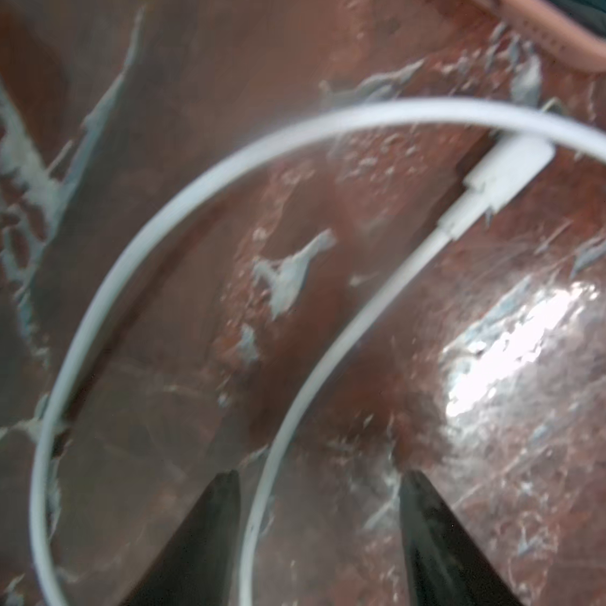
Operator: What is the pink case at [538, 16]'s position relative to the fingertips, in the tool frame (millimetres)?
Robot: Right: 42 millimeters, up: 99 millimeters, forward: 21 millimeters.
Operator: Which way, and how far, should the hand shift sideways to be centered on the phone (millimetres)?
Robot: Right: 54 millimeters.
Operator: How far ahead of the fingertips is the phone, measured along the gripper's pointing direction (millimetres)?
Robot: 20 millimeters.
Operator: In the hand cam, gripper up or down to aim squarely at the phone?
Robot: Up.
